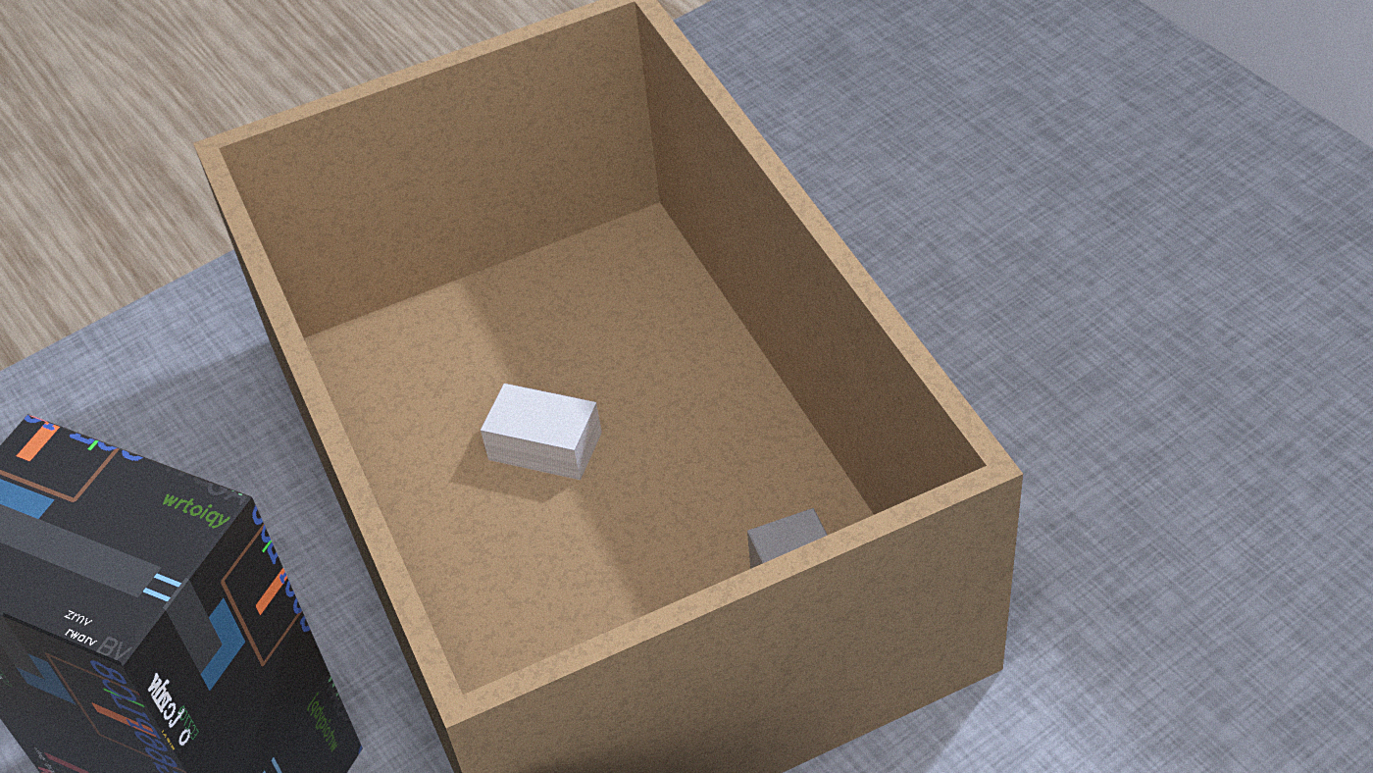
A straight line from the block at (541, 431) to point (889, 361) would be 0.168 m long.
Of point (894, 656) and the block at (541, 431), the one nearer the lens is point (894, 656).
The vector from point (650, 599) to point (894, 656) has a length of 0.114 m.
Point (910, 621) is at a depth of 0.610 m.
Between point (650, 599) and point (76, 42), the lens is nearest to point (650, 599).
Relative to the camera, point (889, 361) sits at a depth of 0.628 m.
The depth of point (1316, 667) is 0.656 m.
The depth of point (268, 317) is 0.651 m.
